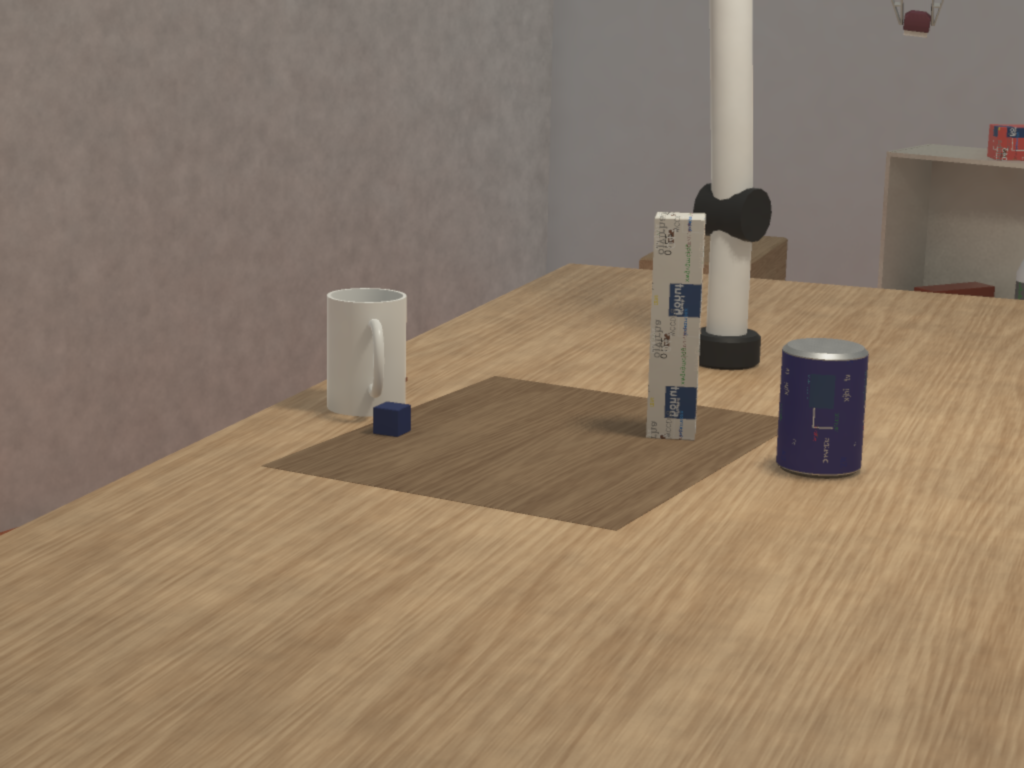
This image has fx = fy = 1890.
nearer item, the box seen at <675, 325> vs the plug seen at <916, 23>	the box
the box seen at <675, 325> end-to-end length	0.7 feet
